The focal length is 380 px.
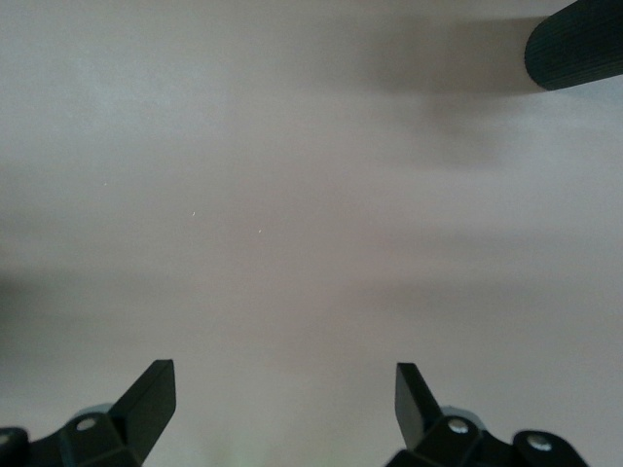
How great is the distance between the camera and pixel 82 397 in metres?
0.61

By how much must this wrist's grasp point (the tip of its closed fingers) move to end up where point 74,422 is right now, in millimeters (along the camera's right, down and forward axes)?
(-59, -5, -56)

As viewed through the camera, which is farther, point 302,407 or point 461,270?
point 302,407

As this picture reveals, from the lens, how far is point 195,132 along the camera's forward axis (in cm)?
52.4

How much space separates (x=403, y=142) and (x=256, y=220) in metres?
0.24

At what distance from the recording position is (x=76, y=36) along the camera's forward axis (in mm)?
493

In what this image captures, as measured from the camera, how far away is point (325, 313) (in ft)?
1.93

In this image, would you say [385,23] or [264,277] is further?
[264,277]

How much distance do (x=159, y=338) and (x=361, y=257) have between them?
1.122 ft

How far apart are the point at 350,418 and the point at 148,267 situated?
0.41 m

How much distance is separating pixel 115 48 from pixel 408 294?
541 millimetres

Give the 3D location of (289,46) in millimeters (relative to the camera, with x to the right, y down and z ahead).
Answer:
(-33, -253, 501)

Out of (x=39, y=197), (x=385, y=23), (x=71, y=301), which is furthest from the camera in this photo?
(x=71, y=301)

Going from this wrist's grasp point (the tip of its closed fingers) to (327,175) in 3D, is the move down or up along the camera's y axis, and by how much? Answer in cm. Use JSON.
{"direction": "up", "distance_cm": 14.5}

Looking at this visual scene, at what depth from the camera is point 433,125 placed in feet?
1.73

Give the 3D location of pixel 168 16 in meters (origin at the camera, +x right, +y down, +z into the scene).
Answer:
(-0.190, -0.288, 0.490)

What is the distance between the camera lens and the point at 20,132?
518 mm

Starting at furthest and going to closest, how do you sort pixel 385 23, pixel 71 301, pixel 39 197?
pixel 71 301 > pixel 39 197 > pixel 385 23

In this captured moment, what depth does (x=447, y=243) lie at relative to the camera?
0.57m

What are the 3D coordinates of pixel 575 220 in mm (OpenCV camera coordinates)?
(394, -22, 562)

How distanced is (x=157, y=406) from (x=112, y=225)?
1.595ft

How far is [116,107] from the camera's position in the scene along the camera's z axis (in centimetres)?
51.4

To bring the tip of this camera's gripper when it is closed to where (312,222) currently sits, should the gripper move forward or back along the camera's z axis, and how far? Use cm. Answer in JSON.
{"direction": "forward", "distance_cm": 39.2}

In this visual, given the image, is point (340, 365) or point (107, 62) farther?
point (340, 365)

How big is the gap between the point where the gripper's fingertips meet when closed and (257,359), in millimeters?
468

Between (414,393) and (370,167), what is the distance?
1.462 feet

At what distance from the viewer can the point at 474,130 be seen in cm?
53.1
